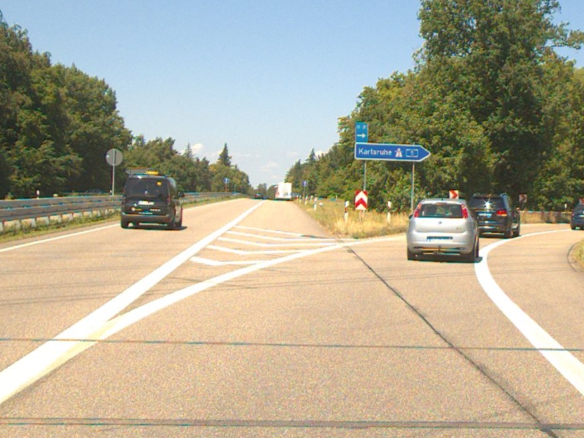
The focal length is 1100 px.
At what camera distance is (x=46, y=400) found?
813cm

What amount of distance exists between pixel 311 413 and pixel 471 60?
68435 mm

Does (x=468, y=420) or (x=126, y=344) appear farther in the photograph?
(x=126, y=344)

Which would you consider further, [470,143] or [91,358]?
[470,143]

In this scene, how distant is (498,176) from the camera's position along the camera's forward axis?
7866cm

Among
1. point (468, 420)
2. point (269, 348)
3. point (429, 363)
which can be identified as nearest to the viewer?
point (468, 420)

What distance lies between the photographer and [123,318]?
13272mm

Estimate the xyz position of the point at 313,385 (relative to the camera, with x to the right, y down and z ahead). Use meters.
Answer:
(0.17, 1.27, 8.90)

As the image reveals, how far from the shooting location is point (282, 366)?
9.88 m

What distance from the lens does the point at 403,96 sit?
2943 inches

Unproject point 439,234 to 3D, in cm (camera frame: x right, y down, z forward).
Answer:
(341, 33, 2537)

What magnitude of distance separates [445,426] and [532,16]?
2728 inches

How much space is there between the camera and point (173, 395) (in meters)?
8.43

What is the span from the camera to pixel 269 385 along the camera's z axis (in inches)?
352

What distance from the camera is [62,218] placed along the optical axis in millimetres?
38778

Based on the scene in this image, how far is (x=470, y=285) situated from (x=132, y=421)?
12.3 meters

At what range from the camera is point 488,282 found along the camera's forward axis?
19753 millimetres

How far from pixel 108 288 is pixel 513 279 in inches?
308

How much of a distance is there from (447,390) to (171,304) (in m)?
6.84

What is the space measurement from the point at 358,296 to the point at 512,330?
4137 millimetres

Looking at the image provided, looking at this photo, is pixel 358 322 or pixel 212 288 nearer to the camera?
pixel 358 322

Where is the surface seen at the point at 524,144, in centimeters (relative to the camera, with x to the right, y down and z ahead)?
(1592, -488, 7455)

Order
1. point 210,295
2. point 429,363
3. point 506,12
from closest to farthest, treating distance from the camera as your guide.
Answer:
point 429,363 → point 210,295 → point 506,12
